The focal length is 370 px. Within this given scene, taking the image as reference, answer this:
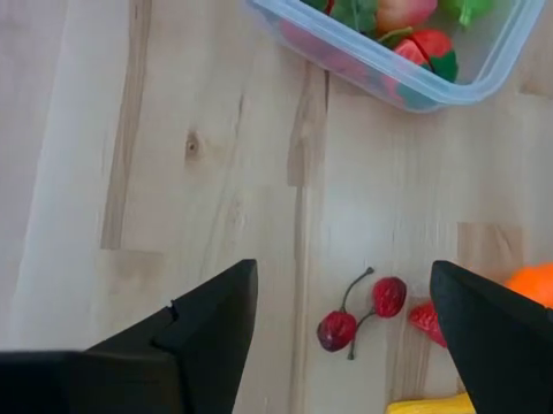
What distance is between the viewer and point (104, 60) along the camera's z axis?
0.826 feet

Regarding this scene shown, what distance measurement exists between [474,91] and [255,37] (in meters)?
0.15

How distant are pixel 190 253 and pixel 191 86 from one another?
0.11 m

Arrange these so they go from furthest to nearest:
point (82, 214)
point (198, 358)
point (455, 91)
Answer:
point (82, 214)
point (455, 91)
point (198, 358)

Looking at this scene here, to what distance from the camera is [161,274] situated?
22.9 cm

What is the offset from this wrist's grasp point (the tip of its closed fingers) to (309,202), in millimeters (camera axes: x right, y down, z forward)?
(0, -23, 125)

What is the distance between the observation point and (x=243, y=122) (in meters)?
0.24

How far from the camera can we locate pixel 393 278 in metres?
0.21

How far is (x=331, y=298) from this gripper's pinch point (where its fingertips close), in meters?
0.12

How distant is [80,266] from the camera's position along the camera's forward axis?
0.23 m

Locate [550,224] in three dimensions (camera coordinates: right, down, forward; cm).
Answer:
(17.8, 1.2, 22.6)

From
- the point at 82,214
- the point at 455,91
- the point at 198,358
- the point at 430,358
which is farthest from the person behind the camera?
the point at 82,214

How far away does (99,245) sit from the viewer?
0.763 ft

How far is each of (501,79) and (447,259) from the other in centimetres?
10.9

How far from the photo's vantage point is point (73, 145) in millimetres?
243

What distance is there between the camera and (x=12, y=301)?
0.23m

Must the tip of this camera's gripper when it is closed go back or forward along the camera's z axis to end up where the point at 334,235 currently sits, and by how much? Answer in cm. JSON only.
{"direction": "forward", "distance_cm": 12.1}

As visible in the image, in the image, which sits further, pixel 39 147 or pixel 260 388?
pixel 39 147

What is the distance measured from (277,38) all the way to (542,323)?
0.23m

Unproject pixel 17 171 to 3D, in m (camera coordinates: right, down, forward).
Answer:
(-0.157, -0.021, 0.241)

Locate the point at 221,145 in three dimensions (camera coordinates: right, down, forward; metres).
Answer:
(-0.034, -0.039, 0.241)

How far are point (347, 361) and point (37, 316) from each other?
0.598 feet

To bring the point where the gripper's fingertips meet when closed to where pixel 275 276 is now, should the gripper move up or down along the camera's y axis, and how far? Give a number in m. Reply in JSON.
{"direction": "down", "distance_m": 0.022}

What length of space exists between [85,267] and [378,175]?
0.19 meters

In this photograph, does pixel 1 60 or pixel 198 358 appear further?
pixel 1 60

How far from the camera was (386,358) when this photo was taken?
8.53 inches

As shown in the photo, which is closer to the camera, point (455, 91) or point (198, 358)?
point (198, 358)
